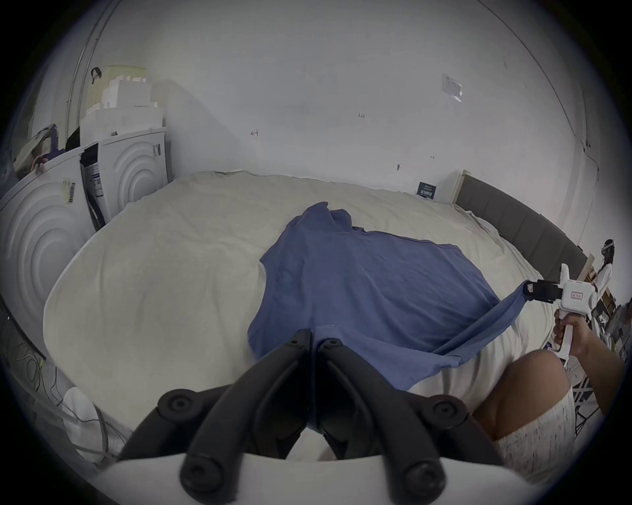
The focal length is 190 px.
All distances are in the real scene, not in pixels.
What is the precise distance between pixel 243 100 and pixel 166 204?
804 mm

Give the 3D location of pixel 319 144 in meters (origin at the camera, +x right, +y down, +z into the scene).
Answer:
(0.021, -0.676, 1.029)

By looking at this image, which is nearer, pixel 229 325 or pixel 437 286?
pixel 229 325

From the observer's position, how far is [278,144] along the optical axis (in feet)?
3.304

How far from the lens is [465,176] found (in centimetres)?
108.0

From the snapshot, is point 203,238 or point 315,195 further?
point 315,195

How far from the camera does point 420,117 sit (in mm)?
926

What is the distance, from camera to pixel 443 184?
121.9cm

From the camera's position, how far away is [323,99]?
0.869 meters

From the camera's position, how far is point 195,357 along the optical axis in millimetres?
199

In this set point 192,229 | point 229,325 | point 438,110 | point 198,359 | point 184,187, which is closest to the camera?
point 198,359

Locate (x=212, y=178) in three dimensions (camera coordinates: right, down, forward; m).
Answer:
(-0.535, -0.388, 0.820)

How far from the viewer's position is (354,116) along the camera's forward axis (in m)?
0.937

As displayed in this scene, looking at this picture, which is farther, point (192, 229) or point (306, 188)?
point (306, 188)

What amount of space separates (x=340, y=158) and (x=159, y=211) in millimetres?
1035

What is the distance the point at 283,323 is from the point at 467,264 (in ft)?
2.048

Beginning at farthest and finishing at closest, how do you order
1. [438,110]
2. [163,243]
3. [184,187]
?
[438,110], [184,187], [163,243]

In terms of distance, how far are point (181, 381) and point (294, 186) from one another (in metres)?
0.840

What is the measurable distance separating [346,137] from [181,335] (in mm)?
1229

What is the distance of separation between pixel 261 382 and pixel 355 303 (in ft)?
0.936

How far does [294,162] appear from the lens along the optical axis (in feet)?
3.550

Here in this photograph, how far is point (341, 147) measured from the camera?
1049 mm

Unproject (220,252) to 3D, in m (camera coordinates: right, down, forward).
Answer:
(-0.213, -0.001, 0.380)
